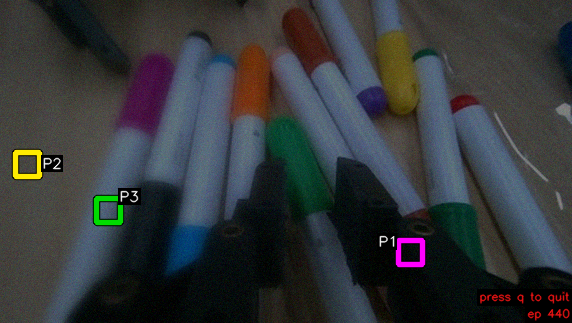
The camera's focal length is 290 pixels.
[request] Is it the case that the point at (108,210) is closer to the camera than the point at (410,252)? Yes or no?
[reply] no
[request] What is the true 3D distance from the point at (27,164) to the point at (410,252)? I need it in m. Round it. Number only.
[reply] 0.16
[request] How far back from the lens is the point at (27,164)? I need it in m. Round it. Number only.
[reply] 0.13
